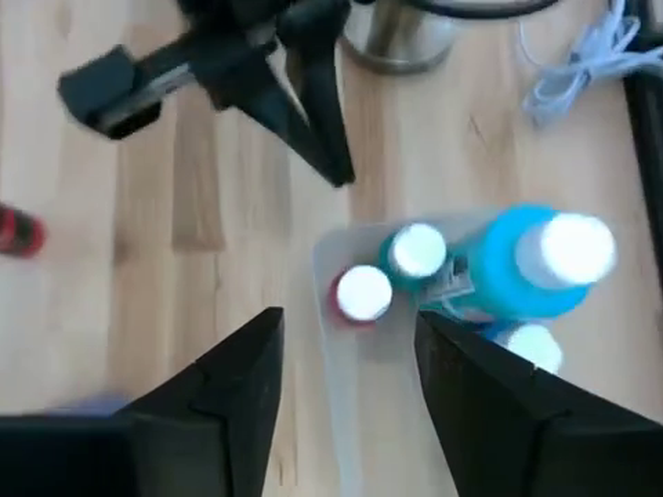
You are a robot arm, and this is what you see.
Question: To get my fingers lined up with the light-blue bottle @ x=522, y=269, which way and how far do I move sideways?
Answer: 7.5 centimetres to the right.

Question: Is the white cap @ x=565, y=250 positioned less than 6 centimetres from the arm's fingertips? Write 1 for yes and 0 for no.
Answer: 0

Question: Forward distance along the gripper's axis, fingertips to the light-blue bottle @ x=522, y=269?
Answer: 7.2 centimetres.

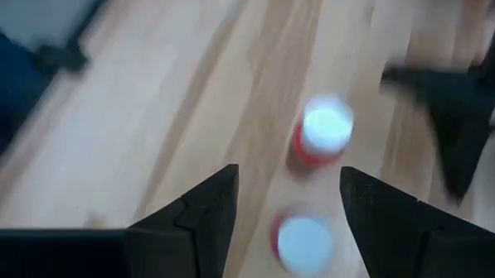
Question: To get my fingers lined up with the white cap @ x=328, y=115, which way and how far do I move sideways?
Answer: 2.4 centimetres to the right.

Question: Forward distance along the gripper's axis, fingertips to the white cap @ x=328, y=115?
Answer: 4.7 centimetres.

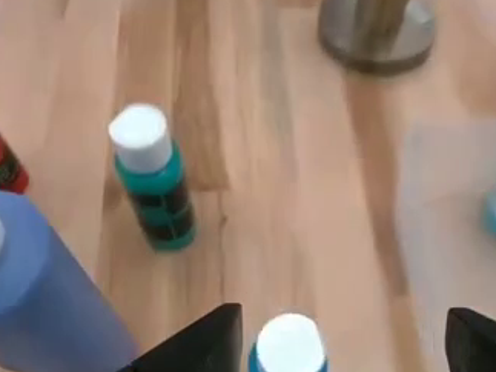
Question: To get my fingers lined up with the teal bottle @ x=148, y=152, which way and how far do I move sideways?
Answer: 8.3 centimetres to the left.

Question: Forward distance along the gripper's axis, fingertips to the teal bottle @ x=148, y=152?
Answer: 13.8 centimetres.

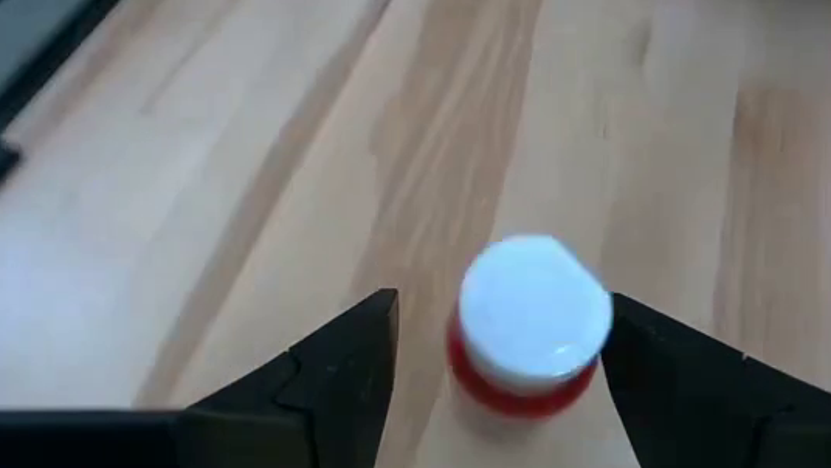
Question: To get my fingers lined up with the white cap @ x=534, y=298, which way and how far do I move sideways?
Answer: 0.4 centimetres to the right.

